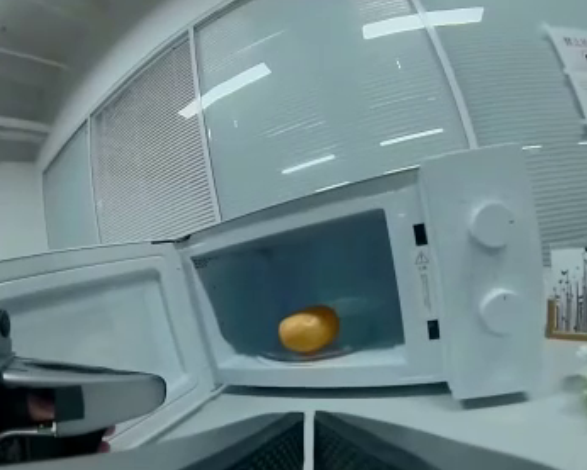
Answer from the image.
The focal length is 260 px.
Prompt: What distance is point (392, 360) from the camera at, in inches?
Response: 10.3 inches.

Prompt: How much is the distance from point (436, 240) to point (78, 355), in inches?
Response: 15.3 inches.

Prompt: which of point (301, 226) and point (436, 240) does the camera see from farther away
Response: Point (301, 226).

